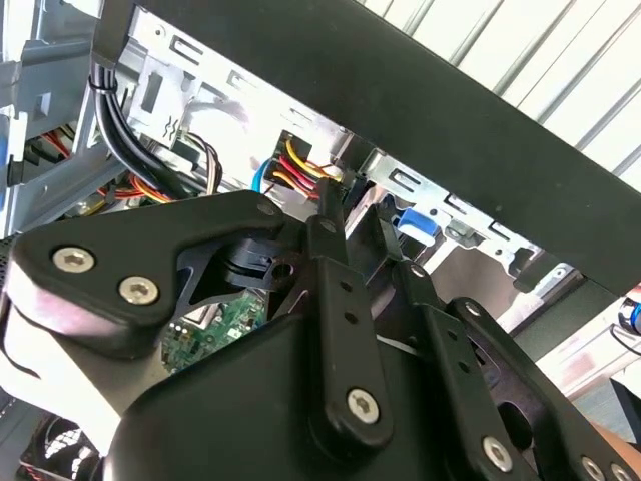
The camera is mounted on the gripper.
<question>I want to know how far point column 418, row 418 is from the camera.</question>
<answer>About 7.8 cm.</answer>
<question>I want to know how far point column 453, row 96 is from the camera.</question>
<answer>About 13.0 cm.</answer>
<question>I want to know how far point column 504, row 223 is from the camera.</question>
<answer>About 15.1 cm.</answer>
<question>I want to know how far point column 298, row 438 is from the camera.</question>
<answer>About 6.3 cm.</answer>
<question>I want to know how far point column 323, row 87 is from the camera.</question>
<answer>About 13.3 cm.</answer>
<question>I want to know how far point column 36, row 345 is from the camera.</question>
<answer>About 6.9 cm.</answer>
